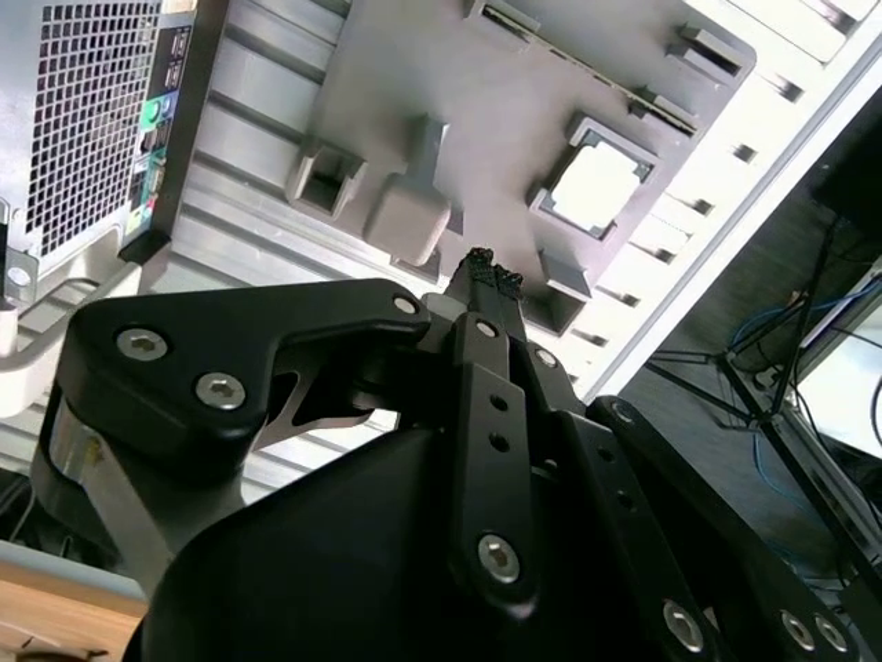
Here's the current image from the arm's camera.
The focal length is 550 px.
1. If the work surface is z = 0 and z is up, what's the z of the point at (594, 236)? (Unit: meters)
Roughly 0.018 m
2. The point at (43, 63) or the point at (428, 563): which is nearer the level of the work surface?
The point at (43, 63)
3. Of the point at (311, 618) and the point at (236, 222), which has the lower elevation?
The point at (236, 222)
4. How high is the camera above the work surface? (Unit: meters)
Roughly 0.354 m
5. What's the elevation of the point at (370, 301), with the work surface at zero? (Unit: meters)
Roughly 0.259 m
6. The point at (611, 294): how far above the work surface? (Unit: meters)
Roughly 0.000 m
